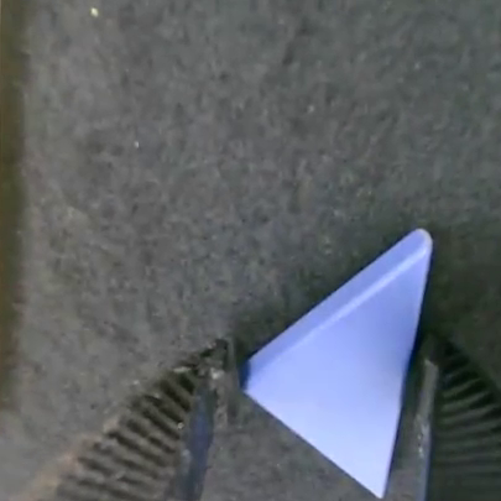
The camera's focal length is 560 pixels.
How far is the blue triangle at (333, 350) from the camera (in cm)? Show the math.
Real size: about 2.8 cm
Edges: (276, 339), (407, 364)
Apparent size = sqrt((407 - 276)^2 + (364 - 339)^2) = 133 px
Depth = focal length * real size / apparent size = 560 * 2.8 / 133 = 11.8 cm
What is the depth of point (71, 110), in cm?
9.9
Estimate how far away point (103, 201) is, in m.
0.108
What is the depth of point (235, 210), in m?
0.107
